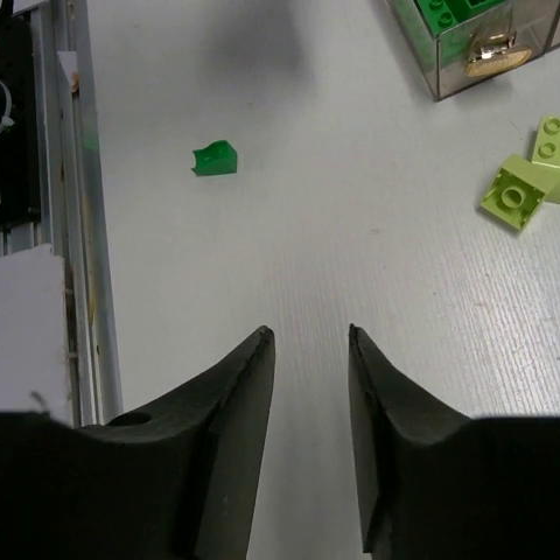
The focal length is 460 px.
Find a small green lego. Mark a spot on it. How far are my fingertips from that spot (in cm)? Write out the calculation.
Where the fingertips would meet: at (311, 337), depth: about 14.9 cm
Small green lego: at (520, 186), depth: about 26.9 cm
Forward = object depth - fingertip depth = 26.9 - 14.9 = 12.0 cm
Right of the fingertips: about 11.9 cm
Down from the fingertips: about -7.6 cm
Total distance = sqrt(forward^2 + right^2 + down^2) = sqrt(12.0^2 + 11.9^2 + (-7.6)^2) = 18.5 cm
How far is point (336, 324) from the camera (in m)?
0.30
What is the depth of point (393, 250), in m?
0.30
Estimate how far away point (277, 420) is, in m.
0.30
